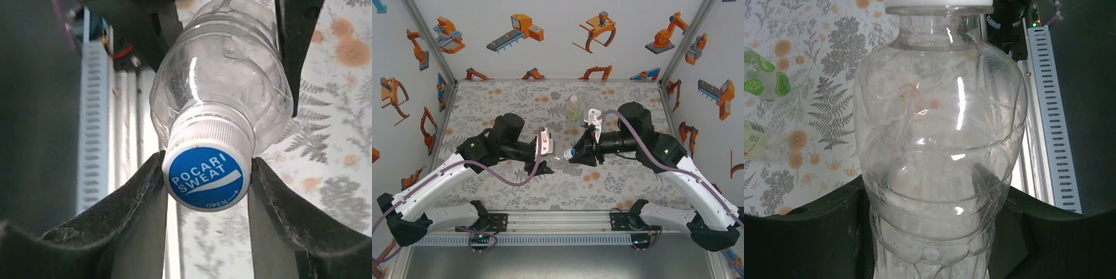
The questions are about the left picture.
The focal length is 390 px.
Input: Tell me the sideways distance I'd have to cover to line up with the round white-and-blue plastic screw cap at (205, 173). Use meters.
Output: left by 0.001
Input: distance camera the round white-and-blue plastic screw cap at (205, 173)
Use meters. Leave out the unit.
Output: 0.129
